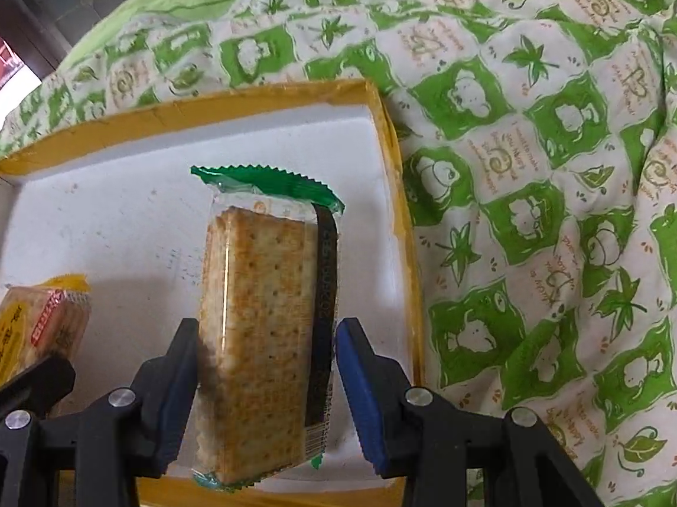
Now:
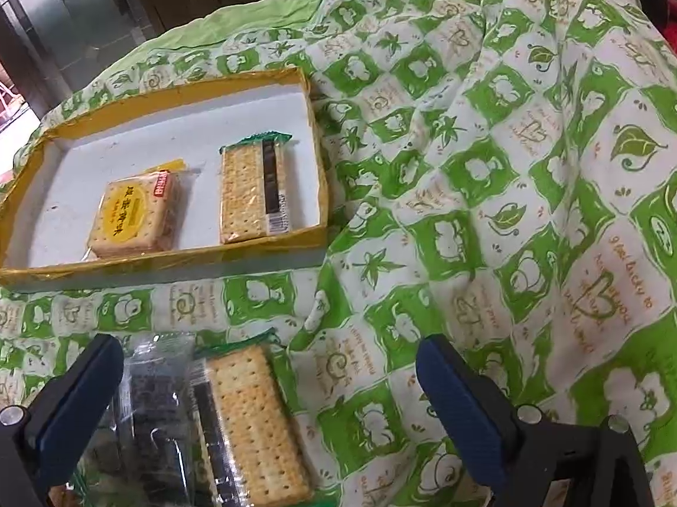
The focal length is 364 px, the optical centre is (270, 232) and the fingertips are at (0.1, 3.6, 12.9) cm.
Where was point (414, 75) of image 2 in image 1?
[560, 127]
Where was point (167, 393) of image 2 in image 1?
out of view
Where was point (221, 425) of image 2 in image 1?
out of view
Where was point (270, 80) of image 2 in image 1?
[316, 99]
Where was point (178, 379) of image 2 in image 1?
out of view
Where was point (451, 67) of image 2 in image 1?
[615, 126]
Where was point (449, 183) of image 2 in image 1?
[596, 396]
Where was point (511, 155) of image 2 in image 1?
out of view
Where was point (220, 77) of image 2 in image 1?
[225, 86]
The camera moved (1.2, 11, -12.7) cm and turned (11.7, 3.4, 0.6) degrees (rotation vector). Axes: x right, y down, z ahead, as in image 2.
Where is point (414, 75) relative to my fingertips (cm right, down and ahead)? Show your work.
Match in image 1: (560, 127)
Lens distortion: noticeable, but triangulation still works here
With the camera's turn undone = (560, 127) rotated by (-11.7, -3.4, -0.6) degrees = (516, 204)
Parallax in y = 204 − 75 = 129 px
Pixels from centre = 204 − 232 = -28 px
Depth = (focal length × move down − pixels from centre × move ahead) ÷ parallax = (364 × 11 − (-28) × (-12.7)) ÷ 129 = (4004 − 355.6) ÷ 129 = 3648.4 ÷ 129 = 28.3 cm
Right of the camera ≈ 12.6 cm
Down from the camera ≈ -13.8 cm
Offset = (right, down, depth) − fingertips = (12.6, -13.8, 28.3) − (0.1, 3.6, 12.9) = (12.5, -17.4, 15.4) cm
Is that point where the fingertips would close? no
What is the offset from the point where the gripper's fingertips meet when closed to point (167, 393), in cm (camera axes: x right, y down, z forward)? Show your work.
Match in image 1: out of view, so can't triangulate
Depth ≈ 16.8 cm
Right of the camera ≈ -5.3 cm
Down from the camera ≈ 8.3 cm
Offset = (right, down, depth) − fingertips = (-5.3, 8.3, 16.8) − (0.1, 3.6, 12.9) = (-5.4, 4.7, 3.9) cm
Is that point where the fingertips would close? no
